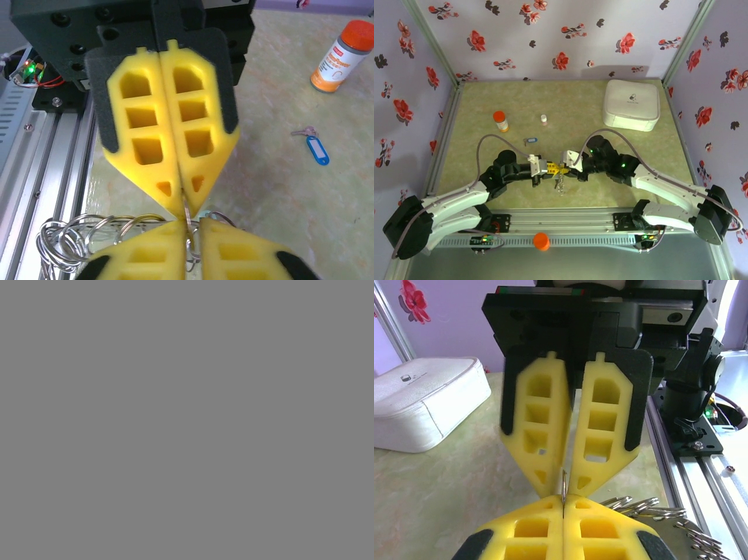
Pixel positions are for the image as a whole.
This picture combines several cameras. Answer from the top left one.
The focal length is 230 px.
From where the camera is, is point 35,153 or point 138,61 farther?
point 35,153

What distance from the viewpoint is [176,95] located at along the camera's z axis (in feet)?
0.270

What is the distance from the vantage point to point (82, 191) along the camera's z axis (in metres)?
0.273

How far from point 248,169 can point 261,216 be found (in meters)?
0.064

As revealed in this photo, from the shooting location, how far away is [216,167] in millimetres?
85

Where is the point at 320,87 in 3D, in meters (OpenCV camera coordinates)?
(0.236, -0.095, 0.403)

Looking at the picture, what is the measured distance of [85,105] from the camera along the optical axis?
13.37 inches

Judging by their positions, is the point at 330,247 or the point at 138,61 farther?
the point at 330,247

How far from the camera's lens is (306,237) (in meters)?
0.269

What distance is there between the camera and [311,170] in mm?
319

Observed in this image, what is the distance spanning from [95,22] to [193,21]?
1.53 inches

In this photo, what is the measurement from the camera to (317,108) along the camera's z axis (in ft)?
1.267

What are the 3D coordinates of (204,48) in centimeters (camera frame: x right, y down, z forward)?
(0.6, -3.4, 8.4)

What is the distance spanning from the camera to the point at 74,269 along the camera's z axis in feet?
0.732

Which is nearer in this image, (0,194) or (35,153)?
(0,194)

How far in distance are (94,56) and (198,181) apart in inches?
2.34

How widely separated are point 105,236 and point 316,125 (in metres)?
0.345

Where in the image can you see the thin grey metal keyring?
(58,245)
